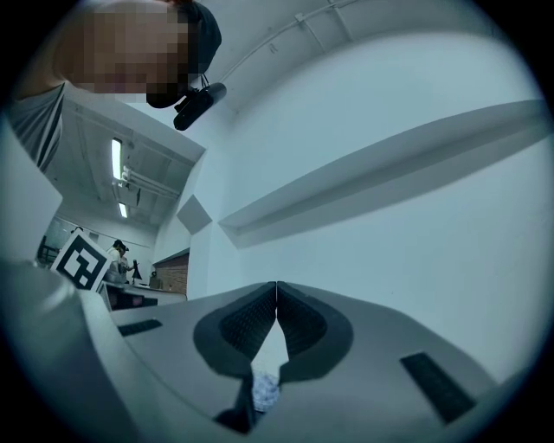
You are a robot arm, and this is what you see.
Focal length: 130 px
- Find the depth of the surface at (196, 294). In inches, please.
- 25.5 in
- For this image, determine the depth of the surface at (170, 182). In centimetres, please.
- 245.0 cm
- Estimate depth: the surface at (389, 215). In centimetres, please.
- 36.2 cm
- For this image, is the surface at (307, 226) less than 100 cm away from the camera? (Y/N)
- Y
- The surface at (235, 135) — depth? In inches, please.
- 42.1 in
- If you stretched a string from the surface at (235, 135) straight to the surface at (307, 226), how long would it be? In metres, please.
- 1.097 m
